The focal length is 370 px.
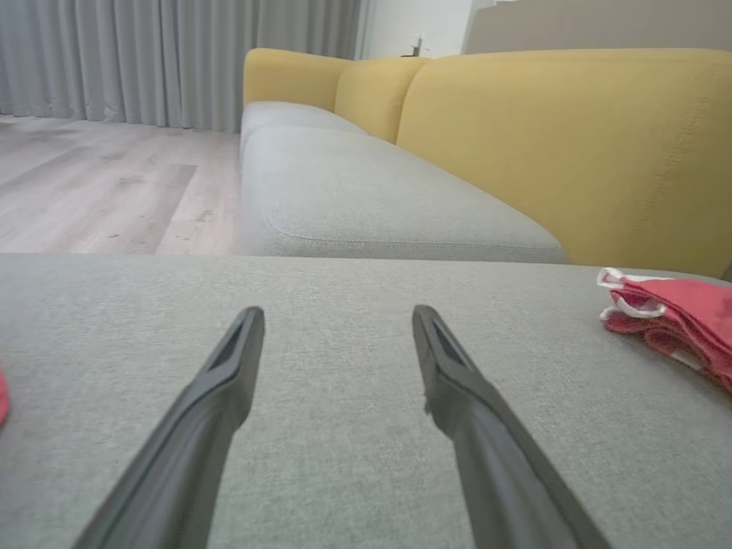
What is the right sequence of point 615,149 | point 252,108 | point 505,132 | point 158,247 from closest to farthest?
point 615,149 < point 505,132 < point 158,247 < point 252,108

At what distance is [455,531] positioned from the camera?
14.7 centimetres

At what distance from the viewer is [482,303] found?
1.055ft

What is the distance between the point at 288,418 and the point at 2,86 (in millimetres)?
3993

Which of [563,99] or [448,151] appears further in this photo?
[448,151]

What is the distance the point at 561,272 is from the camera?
17.23 inches

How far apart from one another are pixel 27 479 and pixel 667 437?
1.040ft

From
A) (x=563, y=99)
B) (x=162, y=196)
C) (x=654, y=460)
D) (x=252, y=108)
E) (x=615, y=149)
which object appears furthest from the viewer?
(x=252, y=108)

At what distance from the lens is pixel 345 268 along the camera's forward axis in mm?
360

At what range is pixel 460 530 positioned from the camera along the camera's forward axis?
0.482ft

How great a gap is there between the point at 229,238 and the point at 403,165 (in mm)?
666

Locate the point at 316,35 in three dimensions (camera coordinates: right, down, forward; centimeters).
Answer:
(-42.7, -203.4, 319.4)

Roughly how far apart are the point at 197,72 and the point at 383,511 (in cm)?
366.0

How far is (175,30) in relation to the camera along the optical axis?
9.359 ft

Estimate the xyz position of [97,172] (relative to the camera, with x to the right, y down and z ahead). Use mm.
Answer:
(-1293, -495, 1702)

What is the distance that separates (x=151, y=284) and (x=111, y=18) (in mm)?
3567

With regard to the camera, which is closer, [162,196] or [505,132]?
[505,132]

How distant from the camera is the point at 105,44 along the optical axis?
107.81 inches

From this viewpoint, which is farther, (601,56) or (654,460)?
(601,56)

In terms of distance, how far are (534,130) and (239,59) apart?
3.021 meters

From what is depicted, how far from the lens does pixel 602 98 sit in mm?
703

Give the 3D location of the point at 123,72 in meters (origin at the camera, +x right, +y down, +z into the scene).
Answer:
(-1.936, -1.623, 2.851)

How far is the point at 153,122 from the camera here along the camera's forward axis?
3.076m
